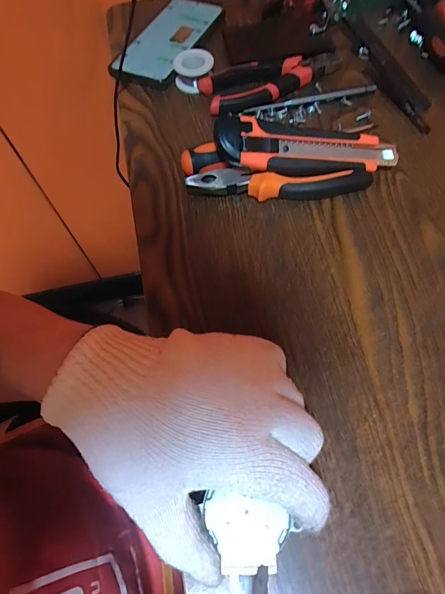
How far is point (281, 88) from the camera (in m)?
0.360
